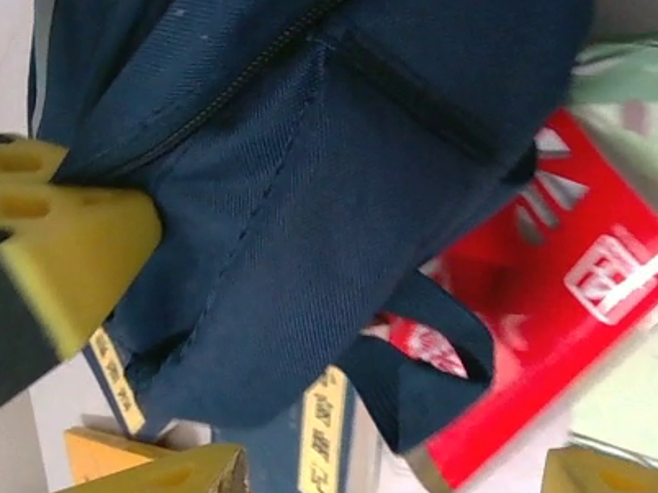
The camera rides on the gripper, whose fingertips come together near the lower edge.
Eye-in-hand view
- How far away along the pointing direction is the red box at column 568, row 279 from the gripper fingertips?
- Approximately 9.7 cm.
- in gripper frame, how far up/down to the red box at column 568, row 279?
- Down: 2.1 cm.
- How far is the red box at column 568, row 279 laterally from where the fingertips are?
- Right: 5.2 cm.
